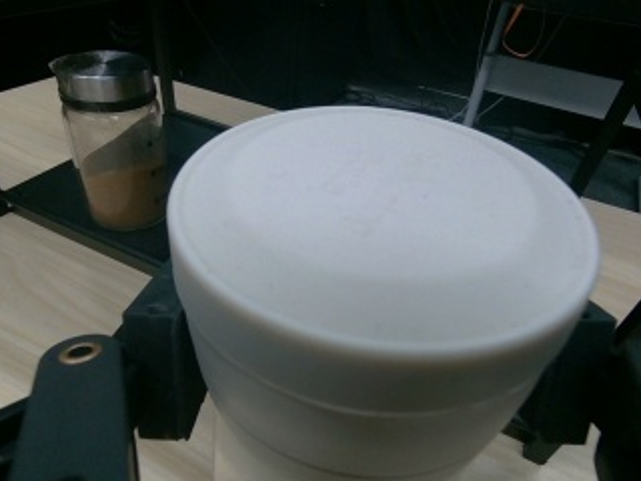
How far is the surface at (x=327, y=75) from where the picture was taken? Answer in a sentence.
It's 221.1 cm away.
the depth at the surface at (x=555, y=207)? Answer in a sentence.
I'd say 7.0 cm.
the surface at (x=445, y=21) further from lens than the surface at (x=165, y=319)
Yes.
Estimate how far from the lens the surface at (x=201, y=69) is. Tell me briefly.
Close to 195.6 cm.
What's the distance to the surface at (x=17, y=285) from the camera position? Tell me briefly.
Roughly 26.5 cm from the viewpoint.
